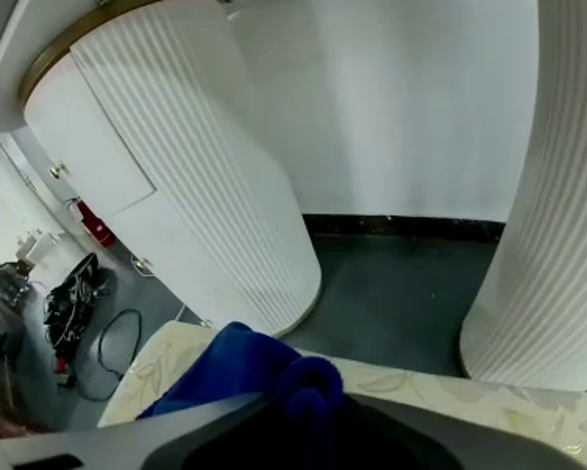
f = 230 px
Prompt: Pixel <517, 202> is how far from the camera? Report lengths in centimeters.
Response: 23.1

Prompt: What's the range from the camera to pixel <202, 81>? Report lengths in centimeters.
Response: 28.8

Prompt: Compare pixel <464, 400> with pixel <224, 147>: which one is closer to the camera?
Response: pixel <464, 400>

